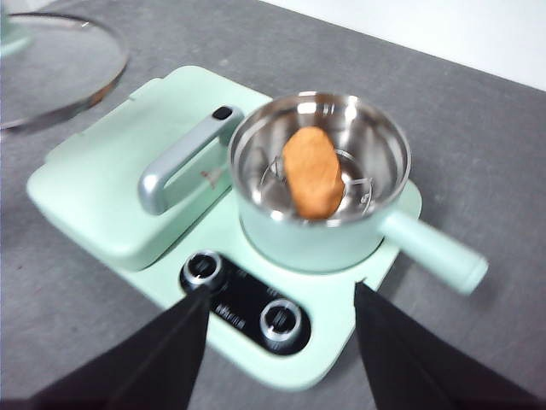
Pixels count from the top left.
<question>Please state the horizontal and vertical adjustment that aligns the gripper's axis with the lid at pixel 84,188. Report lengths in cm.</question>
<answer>left: 19.4 centimetres / down: 5.2 centimetres</answer>
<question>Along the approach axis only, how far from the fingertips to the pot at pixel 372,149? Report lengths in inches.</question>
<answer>about 9.5 inches</answer>
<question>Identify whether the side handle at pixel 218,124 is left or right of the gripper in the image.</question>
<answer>left</answer>
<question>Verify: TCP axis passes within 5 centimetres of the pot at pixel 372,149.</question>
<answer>nope</answer>
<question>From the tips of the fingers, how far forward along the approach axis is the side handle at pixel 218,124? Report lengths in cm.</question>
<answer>about 27.0 centimetres</answer>
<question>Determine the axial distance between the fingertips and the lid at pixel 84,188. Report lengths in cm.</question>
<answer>about 25.8 centimetres</answer>
